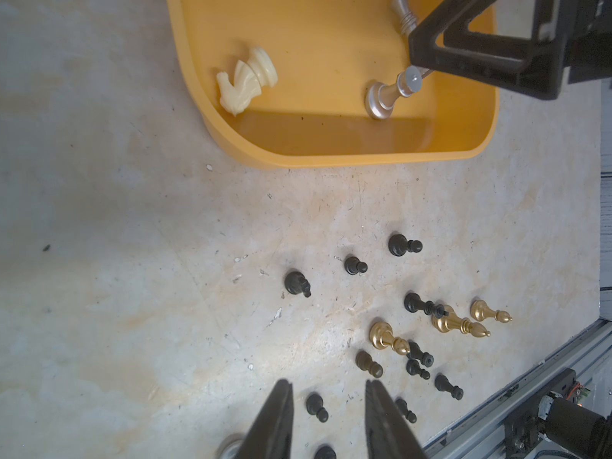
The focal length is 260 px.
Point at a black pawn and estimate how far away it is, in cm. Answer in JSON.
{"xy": [401, 246], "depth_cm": 24.8}
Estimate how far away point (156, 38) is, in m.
0.162
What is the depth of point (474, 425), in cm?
34.0
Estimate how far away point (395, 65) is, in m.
0.245
